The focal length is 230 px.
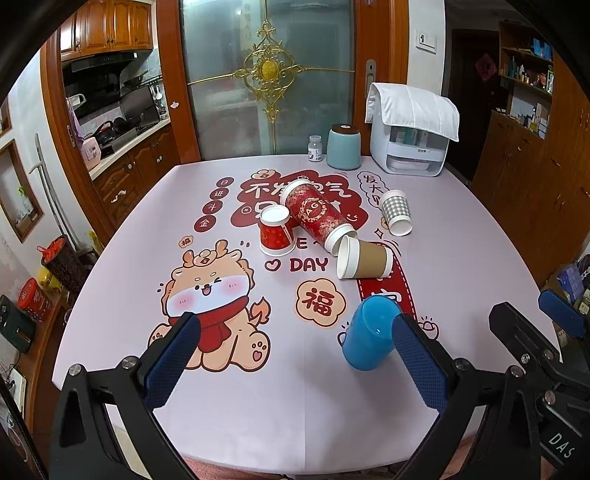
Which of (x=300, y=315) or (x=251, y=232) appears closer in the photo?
(x=300, y=315)

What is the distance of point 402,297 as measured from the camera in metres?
0.359

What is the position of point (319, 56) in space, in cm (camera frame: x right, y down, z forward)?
(9.0, -66.8, 56.5)

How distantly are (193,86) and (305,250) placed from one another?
745mm

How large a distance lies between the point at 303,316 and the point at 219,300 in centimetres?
14.5

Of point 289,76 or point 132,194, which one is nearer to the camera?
point 289,76

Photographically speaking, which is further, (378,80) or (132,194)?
(132,194)

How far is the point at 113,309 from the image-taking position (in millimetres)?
342

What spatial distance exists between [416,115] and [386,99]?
0.332 ft

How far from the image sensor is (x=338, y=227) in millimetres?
392

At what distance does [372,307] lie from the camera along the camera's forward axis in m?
0.239

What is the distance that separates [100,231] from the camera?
1.040 meters

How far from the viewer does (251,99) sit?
2.233ft

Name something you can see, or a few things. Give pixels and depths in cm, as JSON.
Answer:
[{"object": "brown paper cup", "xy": [363, 263], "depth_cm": 35.1}, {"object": "small red cup", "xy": [275, 236], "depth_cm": 40.8}, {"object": "pink printed tablecloth", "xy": [229, 399], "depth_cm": 25.2}, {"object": "blue plastic cup", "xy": [369, 336], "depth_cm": 22.4}, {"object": "teal canister", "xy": [344, 147], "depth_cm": 63.5}, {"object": "tall red patterned cup", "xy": [318, 217], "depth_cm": 41.5}]

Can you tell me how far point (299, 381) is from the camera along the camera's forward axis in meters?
0.273

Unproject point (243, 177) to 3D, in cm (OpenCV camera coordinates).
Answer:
(-15.7, -23.1, 67.9)

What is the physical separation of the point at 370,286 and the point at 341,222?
124mm

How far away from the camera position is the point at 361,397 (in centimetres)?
25.0
